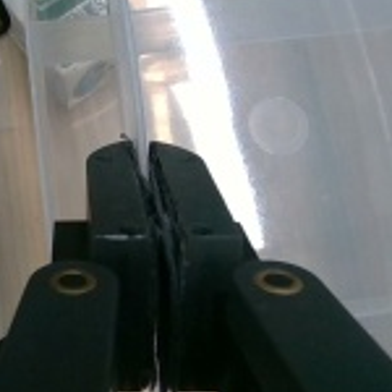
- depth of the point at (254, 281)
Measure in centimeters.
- Maybe 7.5 centimeters.
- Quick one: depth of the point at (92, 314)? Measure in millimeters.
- About 65 millimeters from the camera.
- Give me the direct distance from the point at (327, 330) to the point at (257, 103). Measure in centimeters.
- About 14.3 centimeters, straight-line.
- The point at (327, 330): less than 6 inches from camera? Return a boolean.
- True
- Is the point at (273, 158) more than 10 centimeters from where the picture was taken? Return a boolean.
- True
